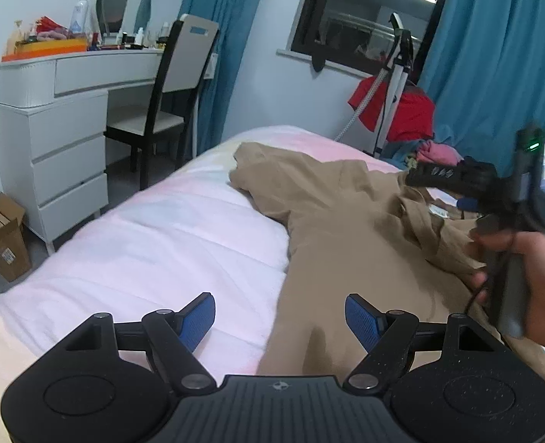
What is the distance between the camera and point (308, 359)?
17.9 cm
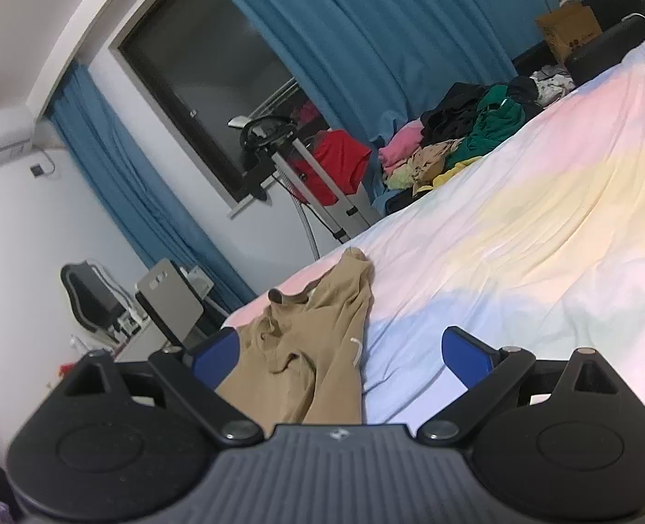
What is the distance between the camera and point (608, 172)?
32.3 cm
